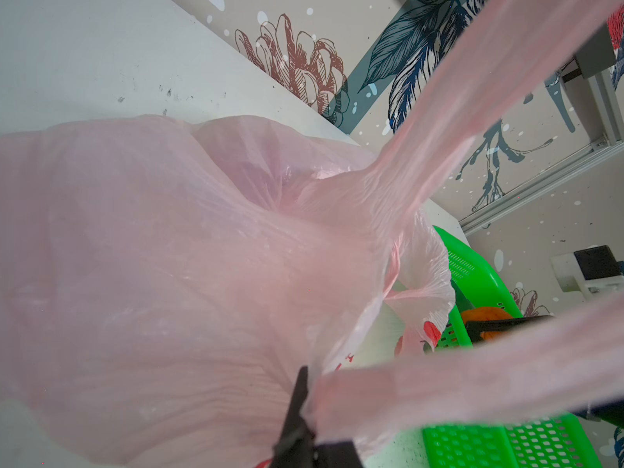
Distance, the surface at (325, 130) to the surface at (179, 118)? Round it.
~32 centimetres
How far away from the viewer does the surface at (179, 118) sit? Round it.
Estimated at 31 centimetres.
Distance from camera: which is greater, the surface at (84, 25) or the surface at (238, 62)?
The surface at (238, 62) is the more distant one.
